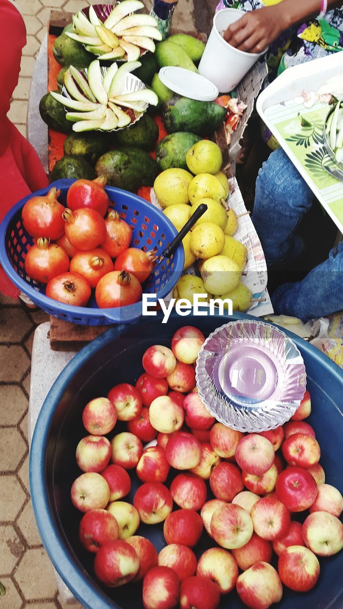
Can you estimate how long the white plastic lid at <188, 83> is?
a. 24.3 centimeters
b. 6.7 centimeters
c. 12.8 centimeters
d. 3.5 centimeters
c
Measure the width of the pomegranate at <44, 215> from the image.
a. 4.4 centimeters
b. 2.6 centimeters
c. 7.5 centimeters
c
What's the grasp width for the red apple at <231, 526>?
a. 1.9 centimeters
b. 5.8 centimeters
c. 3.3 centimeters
b
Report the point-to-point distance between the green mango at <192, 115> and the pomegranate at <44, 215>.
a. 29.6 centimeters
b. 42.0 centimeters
b
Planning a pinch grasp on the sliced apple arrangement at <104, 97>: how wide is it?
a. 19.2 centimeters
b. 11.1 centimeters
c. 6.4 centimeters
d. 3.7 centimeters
a
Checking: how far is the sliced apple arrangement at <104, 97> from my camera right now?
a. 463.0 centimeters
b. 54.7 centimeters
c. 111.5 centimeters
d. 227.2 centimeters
c
